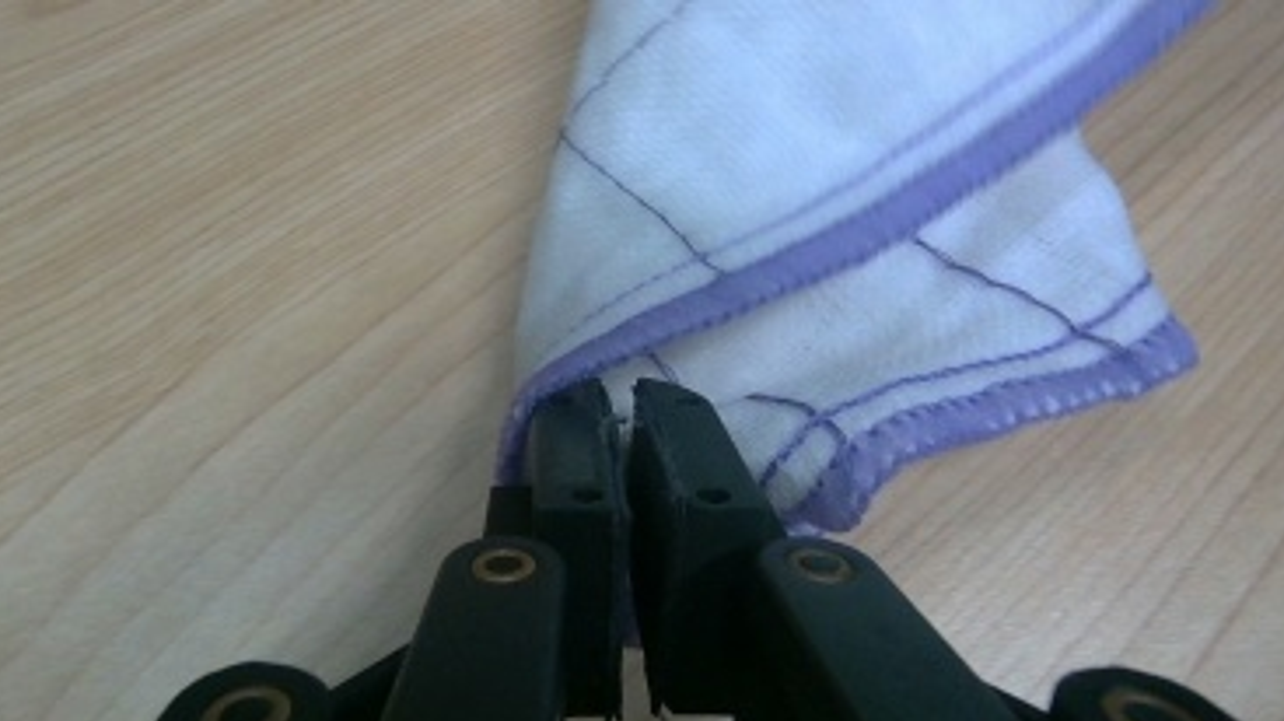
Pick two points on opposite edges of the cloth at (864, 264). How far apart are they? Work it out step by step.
True size ≈ 9.2 cm
Edges: (530, 264), (1142, 264)
Apparent size = 1142 − 530 = 612 px
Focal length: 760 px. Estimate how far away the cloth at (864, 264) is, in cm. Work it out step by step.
Distance = focal length × true size / apparent size = 760 × 9.2 / 612 = 11.4 cm
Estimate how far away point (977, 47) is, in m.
0.136
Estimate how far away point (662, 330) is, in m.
0.104
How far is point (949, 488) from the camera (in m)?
0.114
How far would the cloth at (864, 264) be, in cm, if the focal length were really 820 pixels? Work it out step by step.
Distance = focal length × true size / apparent size = 820 × 9.2 / 612 = 12.3 cm
